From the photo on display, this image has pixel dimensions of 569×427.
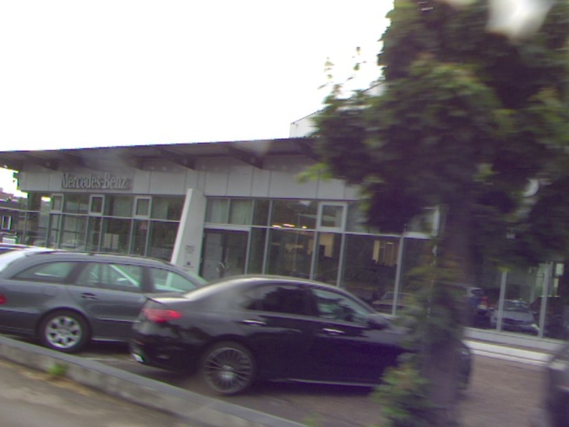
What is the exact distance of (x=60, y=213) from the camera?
34252mm

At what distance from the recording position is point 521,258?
6.13 metres

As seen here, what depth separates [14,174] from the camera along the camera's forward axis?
3741 centimetres

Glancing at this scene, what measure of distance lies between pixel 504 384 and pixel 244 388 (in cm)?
517

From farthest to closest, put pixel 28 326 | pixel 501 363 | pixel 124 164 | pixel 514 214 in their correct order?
pixel 124 164 > pixel 501 363 > pixel 28 326 > pixel 514 214

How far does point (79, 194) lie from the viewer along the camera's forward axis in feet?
108

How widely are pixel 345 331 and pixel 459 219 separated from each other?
9.75 feet

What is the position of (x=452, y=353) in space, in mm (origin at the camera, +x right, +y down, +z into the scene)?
(1559, 1260, 6032)

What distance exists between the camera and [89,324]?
1065cm

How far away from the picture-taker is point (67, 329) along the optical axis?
1054cm

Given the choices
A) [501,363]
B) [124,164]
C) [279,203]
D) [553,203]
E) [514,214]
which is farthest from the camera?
[124,164]

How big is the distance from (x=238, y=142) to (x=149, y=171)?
7.77 m

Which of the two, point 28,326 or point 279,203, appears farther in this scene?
point 279,203

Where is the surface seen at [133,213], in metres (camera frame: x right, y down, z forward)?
(-6.01, 0.11, 29.59)

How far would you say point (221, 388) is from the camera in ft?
26.9

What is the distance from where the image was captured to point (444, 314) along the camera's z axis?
5.81 m

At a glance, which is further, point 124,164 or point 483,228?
point 124,164

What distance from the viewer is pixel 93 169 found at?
31.8m

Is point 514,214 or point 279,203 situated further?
point 279,203

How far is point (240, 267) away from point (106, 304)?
16.7 m

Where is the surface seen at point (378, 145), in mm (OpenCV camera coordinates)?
(791, -555, 5638)

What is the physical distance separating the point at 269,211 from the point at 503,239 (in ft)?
57.9

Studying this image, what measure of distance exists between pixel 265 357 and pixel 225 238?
16681 mm
